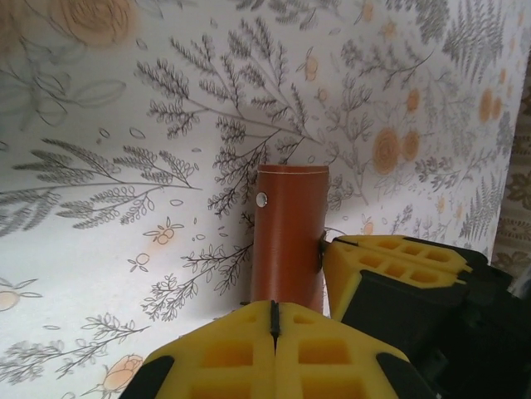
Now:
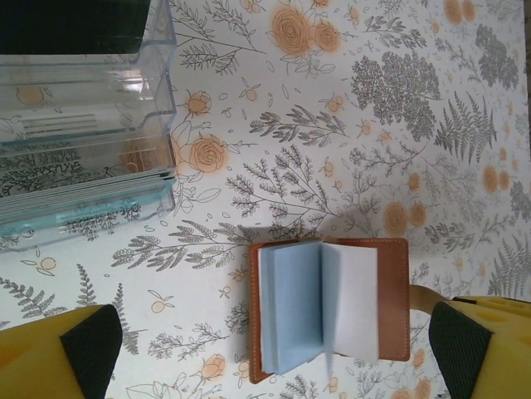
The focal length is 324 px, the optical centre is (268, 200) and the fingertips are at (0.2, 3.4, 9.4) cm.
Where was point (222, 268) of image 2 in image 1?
[133, 226]
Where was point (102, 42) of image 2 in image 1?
out of view
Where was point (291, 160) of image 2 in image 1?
[255, 45]
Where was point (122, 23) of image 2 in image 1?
out of view
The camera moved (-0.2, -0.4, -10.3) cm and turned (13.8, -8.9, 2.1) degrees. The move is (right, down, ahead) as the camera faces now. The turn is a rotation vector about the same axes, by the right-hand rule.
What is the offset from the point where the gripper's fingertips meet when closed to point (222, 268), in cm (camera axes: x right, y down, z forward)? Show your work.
Same point in image 1: (133, 226)
Lens distortion: small
With the camera's turn undone = (133, 226) rotated by (-13.8, 8.9, -2.1) degrees = (186, 308)
Shift in y = 308 - 268 = 40 px
Pixels from centre = 308 - 200 = 108 px
Depth = (focal length * move down - pixels from centre * move ahead) / shift = (324 * (-0.4) - 108 * (-10.3)) / 40 = (-129.6 - (-1112.4)) / 40 = 982.8 / 40 = 24.6 cm
Right of the camera = (x - centre x) * depth / focal length = (222 - 268) * 24.6 / 324 = -3.5 cm
Down from the camera = (y - centre y) * depth / focal length = (268 - 200) * 24.6 / 324 = 5.2 cm
From the fingertips = (right, down, depth) - fingertips = (-3.5, 5.2, 24.6) - (0.2, 3.4, 9.4) = (-3.7, 1.8, 15.2) cm
Between the fingers? no
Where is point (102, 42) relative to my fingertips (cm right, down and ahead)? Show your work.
Same point in image 1: out of view, so can't triangulate
Depth: about 14.1 cm
Right of the camera = (x - centre x) * depth / focal length = (102 - 268) * 14.1 / 324 = -7.2 cm
Down from the camera = (y - centre y) * depth / focal length = (42 - 200) * 14.1 / 324 = -6.9 cm
From the fingertips = (right, down, depth) - fingertips = (-7.2, -6.9, 14.1) - (0.2, 3.4, 9.4) = (-7.4, -10.3, 4.7) cm
Between the fingers? no
